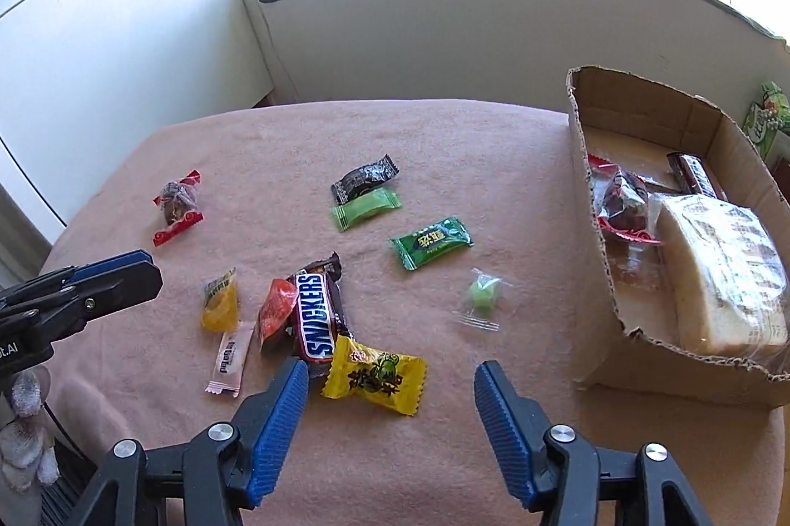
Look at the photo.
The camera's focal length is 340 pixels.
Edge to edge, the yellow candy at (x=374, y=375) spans 24mm.
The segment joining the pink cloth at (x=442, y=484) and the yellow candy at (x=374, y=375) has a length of 58mm.
